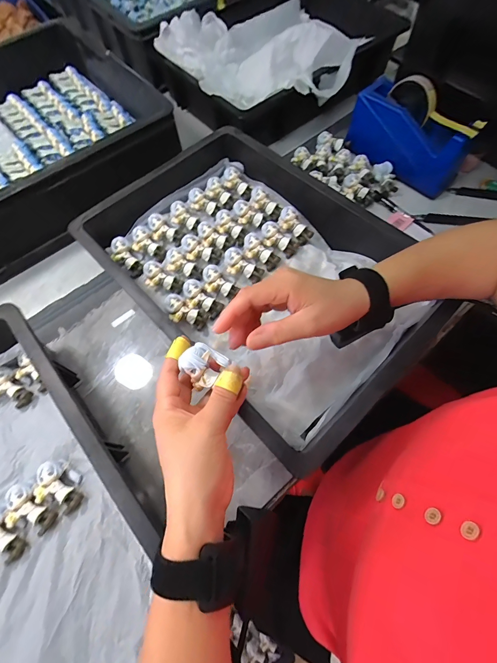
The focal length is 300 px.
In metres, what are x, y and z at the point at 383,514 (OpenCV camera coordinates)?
(0.111, 0.151, 0.252)

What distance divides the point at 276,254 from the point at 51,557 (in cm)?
46.5

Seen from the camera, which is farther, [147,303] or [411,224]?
[411,224]

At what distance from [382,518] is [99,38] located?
3.555 ft

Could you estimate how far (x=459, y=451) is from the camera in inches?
9.34

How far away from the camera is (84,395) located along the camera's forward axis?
416 millimetres

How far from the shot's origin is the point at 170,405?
9.54 inches

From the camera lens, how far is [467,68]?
1.348 ft

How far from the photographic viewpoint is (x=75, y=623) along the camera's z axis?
311 mm

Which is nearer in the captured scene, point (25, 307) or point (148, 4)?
point (25, 307)

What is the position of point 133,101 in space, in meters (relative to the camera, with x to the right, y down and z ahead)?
(-0.215, -0.428, 0.566)

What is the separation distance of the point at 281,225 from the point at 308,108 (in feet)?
0.823

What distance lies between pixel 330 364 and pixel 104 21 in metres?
0.857

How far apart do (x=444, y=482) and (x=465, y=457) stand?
0.99 inches

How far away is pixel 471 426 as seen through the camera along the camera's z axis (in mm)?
241

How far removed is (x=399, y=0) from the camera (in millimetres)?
518

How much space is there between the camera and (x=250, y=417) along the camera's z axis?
309 millimetres

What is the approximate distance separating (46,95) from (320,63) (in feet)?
1.743

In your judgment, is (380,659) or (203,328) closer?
(380,659)

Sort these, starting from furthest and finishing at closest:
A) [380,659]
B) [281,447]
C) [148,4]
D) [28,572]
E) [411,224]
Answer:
[148,4] > [411,224] > [28,572] > [281,447] > [380,659]

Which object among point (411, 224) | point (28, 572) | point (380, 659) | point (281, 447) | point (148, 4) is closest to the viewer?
point (380, 659)

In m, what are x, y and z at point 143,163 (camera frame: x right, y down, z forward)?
(-0.178, -0.287, 0.518)

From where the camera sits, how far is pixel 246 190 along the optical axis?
511 mm
